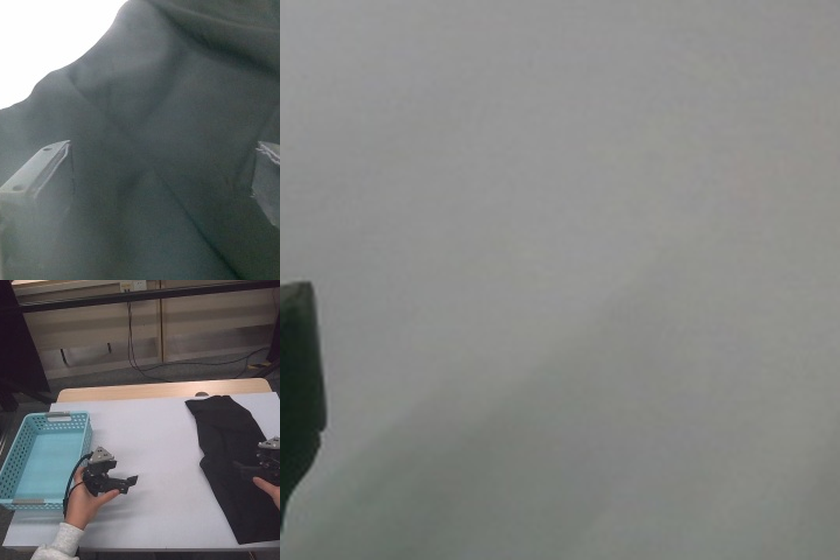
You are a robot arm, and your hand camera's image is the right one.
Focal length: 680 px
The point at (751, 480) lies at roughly 13.8 centimeters from the camera.
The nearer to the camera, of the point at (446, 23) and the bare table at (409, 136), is the bare table at (409, 136).
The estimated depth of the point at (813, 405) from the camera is 15.0 centimeters.
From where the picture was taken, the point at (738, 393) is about 14.8 centimeters away.
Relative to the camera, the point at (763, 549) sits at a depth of 13.1 centimeters.
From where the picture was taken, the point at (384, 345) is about 13.9 centimeters away.
